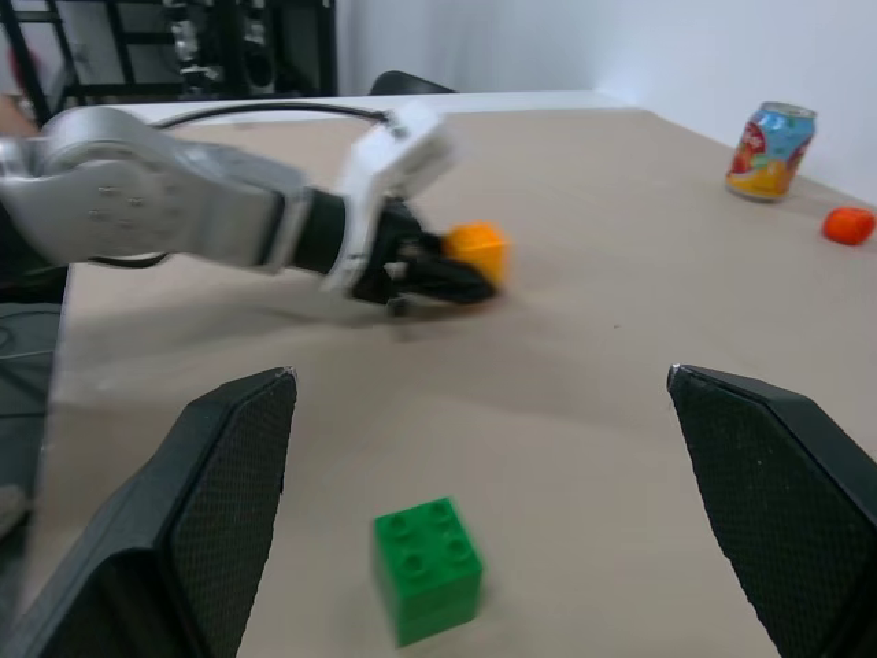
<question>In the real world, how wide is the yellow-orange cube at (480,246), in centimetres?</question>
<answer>about 4.2 centimetres</answer>
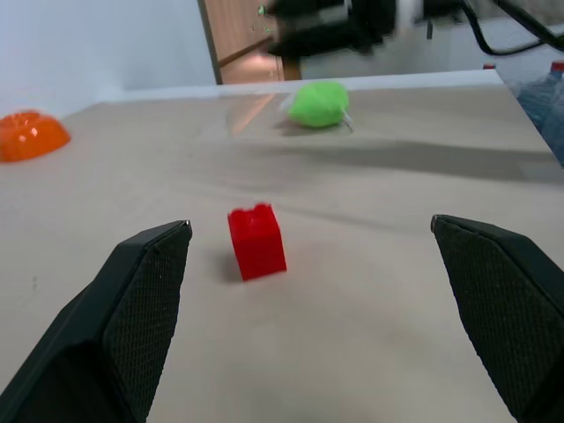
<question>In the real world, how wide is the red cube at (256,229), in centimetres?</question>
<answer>about 3.0 centimetres</answer>
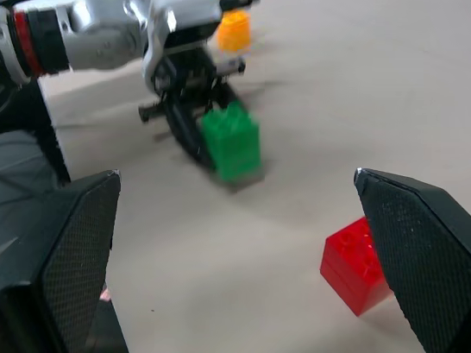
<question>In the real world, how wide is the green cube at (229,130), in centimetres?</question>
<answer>about 3.6 centimetres</answer>
